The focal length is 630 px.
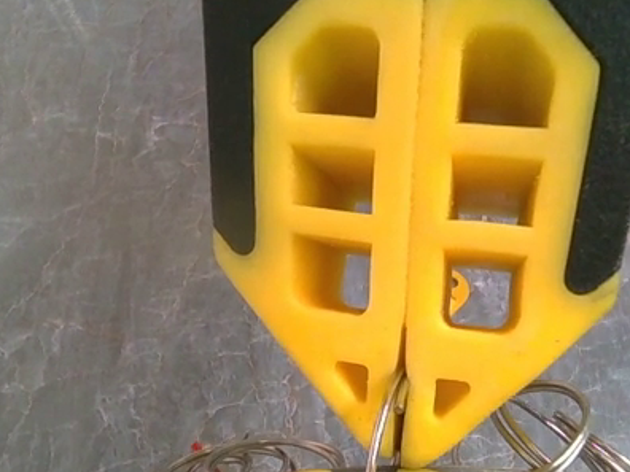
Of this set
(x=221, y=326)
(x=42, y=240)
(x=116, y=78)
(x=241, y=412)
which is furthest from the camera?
(x=116, y=78)

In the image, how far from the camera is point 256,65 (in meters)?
0.079

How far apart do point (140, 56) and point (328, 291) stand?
1.165ft

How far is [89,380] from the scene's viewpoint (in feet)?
0.895

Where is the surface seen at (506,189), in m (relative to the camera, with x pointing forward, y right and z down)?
(0.083, 0.026, -0.006)

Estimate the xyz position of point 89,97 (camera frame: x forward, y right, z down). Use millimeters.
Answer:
(390, -135, -83)

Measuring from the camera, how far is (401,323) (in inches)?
3.19

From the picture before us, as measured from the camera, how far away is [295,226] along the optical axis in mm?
81

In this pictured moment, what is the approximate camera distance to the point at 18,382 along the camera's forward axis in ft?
0.903

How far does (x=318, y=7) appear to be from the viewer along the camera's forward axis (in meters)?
0.075

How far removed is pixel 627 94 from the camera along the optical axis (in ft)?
0.219

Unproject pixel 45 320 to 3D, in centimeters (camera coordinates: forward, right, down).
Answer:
(29.4, -12.4, 3.9)

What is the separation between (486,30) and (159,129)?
31.9 centimetres

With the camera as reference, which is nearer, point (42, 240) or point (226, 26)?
point (226, 26)

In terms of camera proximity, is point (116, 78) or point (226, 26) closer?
point (226, 26)

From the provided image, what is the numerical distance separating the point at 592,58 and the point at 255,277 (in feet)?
0.160

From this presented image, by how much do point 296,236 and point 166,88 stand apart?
0.333 meters

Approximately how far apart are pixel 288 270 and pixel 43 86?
0.369 metres

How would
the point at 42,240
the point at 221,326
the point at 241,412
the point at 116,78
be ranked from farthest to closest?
1. the point at 116,78
2. the point at 42,240
3. the point at 221,326
4. the point at 241,412

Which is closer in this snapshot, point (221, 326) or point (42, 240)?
point (221, 326)

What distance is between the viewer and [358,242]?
3.11 inches

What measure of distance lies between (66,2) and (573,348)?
1.329 feet

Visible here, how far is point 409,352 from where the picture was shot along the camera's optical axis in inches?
3.22
